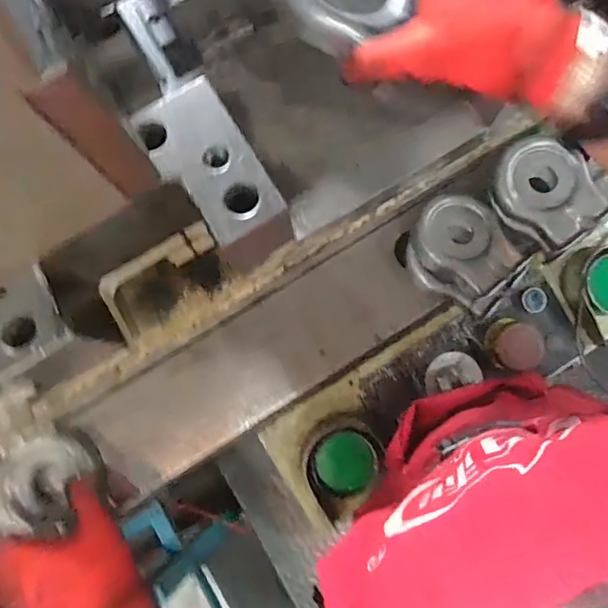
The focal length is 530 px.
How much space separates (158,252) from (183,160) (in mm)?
169

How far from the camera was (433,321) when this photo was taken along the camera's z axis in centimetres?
60.4

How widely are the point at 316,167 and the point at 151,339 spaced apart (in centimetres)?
25.0

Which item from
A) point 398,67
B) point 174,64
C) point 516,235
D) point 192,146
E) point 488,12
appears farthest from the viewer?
point 516,235

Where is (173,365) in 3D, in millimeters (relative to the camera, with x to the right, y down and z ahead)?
(-148, 69, 608)

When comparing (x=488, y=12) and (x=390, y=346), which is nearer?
(x=488, y=12)

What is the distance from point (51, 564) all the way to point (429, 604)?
34.4 centimetres

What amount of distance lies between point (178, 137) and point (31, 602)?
399 mm

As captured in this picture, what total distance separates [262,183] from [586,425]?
0.864ft

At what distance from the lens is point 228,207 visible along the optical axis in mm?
388

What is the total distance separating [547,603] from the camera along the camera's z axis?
0.22 m

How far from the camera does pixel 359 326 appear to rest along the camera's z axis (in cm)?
61.1

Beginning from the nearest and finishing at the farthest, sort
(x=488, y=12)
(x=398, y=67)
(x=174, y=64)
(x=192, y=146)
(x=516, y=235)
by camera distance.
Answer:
(x=488, y=12) → (x=398, y=67) → (x=192, y=146) → (x=174, y=64) → (x=516, y=235)

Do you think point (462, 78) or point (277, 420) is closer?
point (462, 78)

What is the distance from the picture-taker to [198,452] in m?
0.59

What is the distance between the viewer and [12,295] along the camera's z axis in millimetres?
393

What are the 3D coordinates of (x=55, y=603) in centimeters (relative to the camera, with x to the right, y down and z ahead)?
(-20.1, 24.2, 45.2)

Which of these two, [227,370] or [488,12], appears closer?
[488,12]

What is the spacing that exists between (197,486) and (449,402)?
1.17m

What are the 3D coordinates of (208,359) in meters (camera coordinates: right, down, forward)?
(-0.108, 0.063, 0.609)

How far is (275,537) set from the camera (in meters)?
1.21

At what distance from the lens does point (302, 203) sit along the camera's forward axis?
0.49 m

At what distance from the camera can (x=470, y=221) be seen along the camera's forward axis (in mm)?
580
